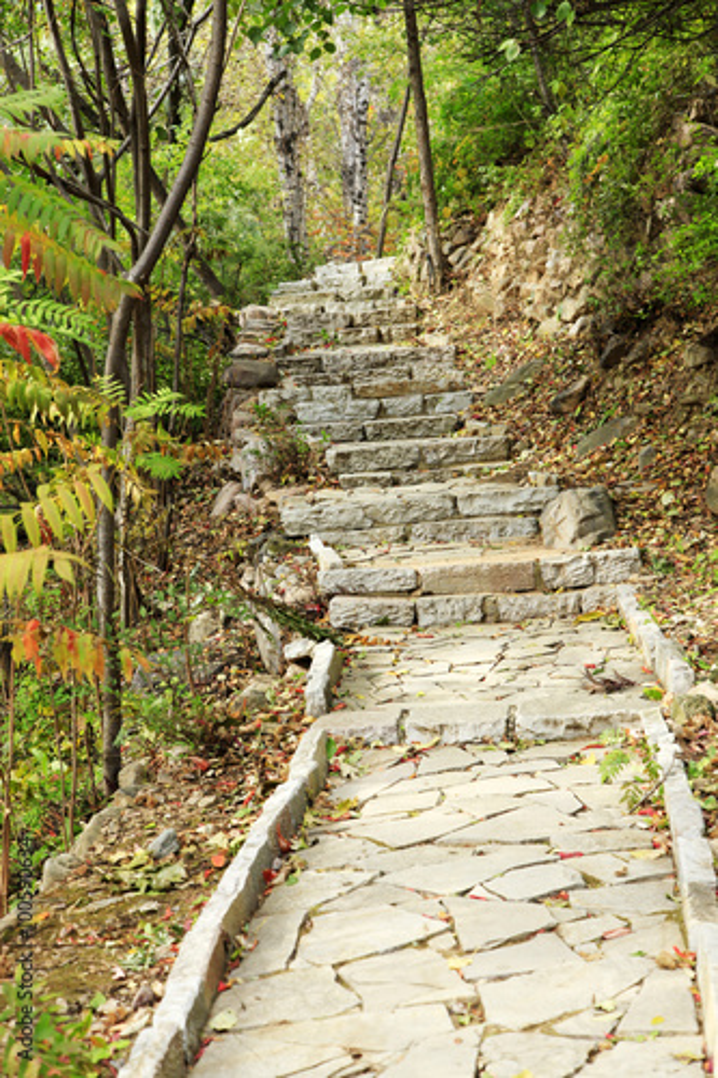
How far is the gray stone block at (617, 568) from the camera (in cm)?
704.3
